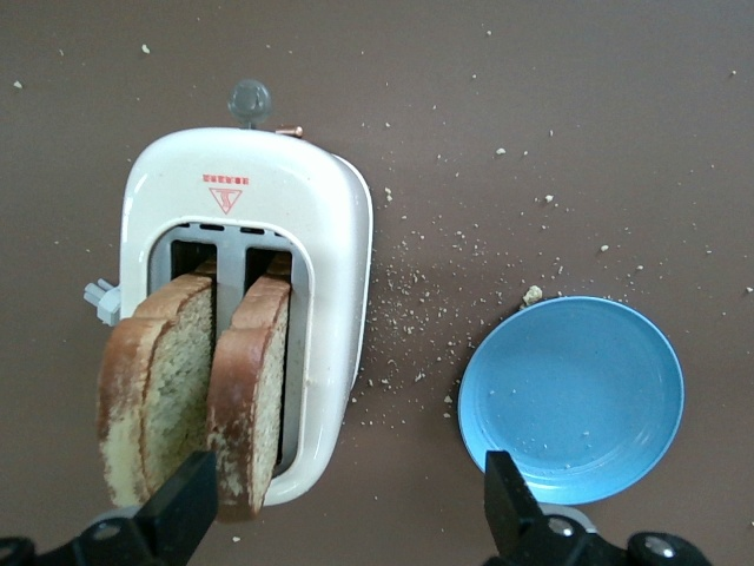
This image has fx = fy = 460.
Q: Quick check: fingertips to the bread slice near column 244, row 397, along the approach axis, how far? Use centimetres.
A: 2.0
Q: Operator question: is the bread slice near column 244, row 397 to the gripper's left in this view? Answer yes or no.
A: Yes
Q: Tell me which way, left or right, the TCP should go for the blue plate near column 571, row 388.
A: right
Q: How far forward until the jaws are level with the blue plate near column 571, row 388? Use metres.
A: 0.250
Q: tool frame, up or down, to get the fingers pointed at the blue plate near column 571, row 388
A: down
